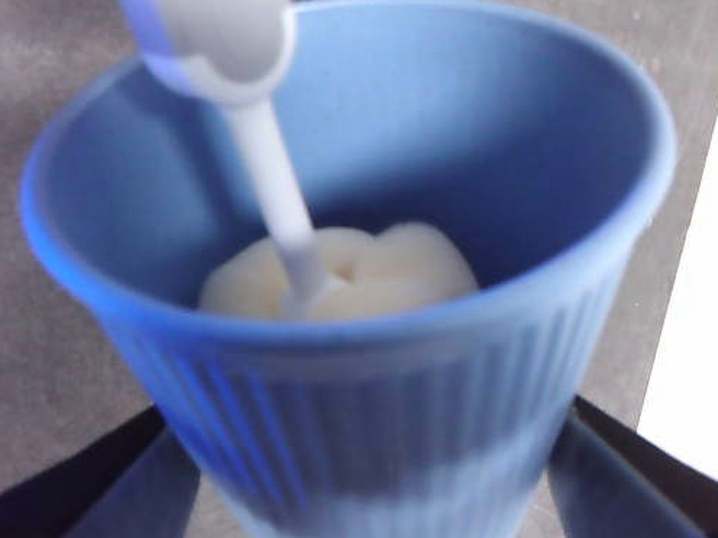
| farther object (the cup at pixel 392,405 | the spot at 54,18) | the spot at 54,18 |
| camera-nearest of the spot at 501,196 and the spot at 637,421 | the spot at 501,196 |
| lens-to-spot at 398,65 distance | 5 inches |
| depth at the spot at 461,190 | 5 inches |
| true distance the spot at 219,73 to the spot at 501,196 | 2 inches |
| the spot at 364,496 distance from lens | 3 inches |
| camera range to the spot at 219,73 | 3 inches |
